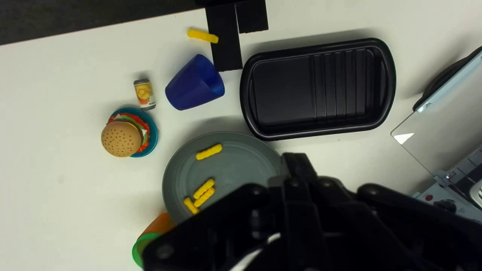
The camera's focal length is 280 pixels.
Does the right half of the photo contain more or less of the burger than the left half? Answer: Less
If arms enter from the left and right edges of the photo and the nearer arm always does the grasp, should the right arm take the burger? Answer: No
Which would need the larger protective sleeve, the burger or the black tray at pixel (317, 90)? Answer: The black tray
